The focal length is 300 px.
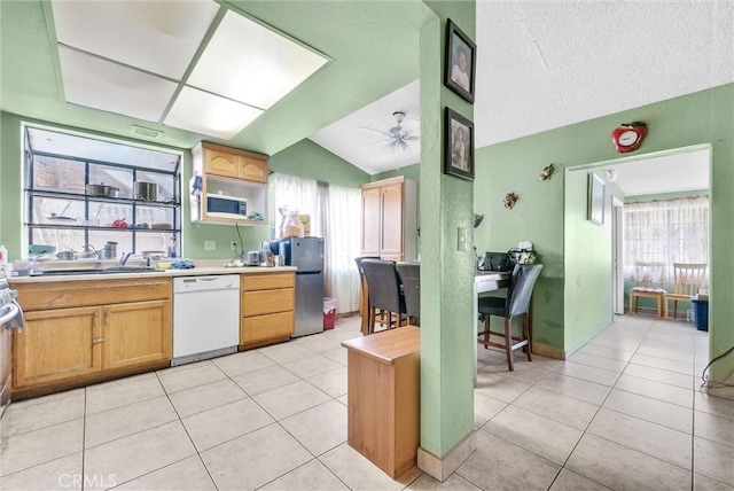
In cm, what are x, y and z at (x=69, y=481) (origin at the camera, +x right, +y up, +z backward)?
(-142, -112, -144)

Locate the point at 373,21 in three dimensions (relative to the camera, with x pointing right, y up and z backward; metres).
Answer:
(0.04, 1.26, -1.69)

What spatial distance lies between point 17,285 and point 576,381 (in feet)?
14.5

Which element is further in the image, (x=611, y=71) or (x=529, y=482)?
(x=611, y=71)

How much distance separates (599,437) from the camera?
5.90 ft

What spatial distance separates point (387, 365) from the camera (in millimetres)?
1471

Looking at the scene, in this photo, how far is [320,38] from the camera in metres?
1.86

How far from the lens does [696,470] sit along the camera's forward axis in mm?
1534

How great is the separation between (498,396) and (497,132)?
2.78m

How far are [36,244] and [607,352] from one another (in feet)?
19.3

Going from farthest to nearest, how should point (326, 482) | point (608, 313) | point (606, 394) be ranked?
point (608, 313) → point (606, 394) → point (326, 482)

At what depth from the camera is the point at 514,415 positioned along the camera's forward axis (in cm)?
204

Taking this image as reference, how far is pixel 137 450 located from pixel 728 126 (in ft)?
15.1

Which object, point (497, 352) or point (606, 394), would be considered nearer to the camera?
point (606, 394)

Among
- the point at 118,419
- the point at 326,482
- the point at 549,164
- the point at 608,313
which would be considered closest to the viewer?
the point at 326,482

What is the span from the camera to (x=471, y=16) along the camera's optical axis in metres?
1.72

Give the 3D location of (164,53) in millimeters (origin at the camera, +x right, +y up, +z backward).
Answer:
(-1330, 1262, -1982)

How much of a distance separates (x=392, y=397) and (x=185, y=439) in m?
1.29

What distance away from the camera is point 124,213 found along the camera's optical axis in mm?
3289

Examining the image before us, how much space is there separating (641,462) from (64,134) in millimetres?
5180

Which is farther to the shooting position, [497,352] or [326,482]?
[497,352]

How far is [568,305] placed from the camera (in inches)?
127

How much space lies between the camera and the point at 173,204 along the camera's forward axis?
353 cm
